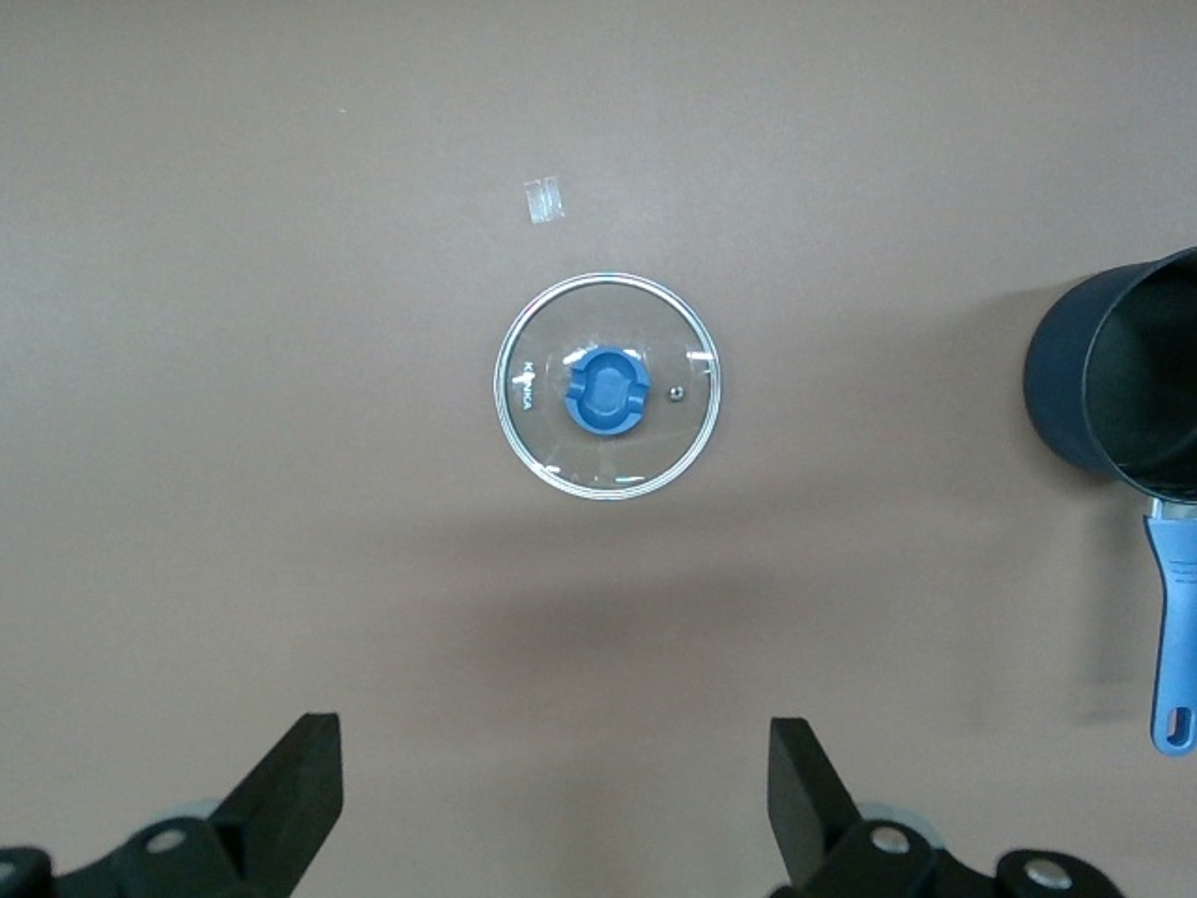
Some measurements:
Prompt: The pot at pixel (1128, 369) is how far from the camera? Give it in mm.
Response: 539 mm.

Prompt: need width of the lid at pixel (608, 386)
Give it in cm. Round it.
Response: 17 cm.

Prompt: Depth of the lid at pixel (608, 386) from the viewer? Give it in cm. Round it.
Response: 51 cm.

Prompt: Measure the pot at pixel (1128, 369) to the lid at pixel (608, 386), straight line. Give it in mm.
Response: 392 mm.

